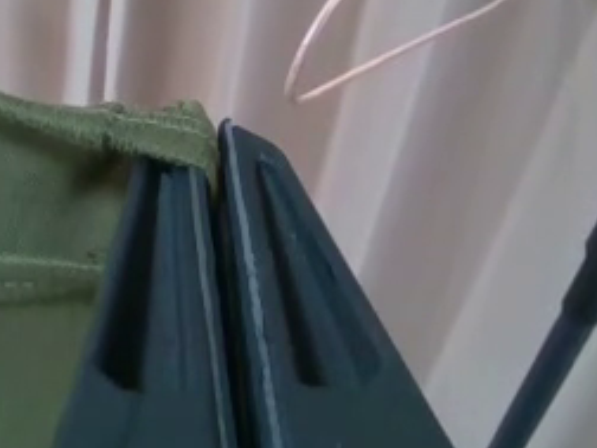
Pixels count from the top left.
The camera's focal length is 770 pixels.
line length the spot at pixel column 491, row 356 to the spot at pixel column 95, row 86 (m): 0.550
estimated 3D distance, the spot at pixel column 586, row 41 to the spot at pixel column 235, row 88 (m): 0.333
lens-to-spot at pixel column 458, row 79 distance (m): 0.721
the spot at pixel column 491, row 356 camera depth (m): 0.848
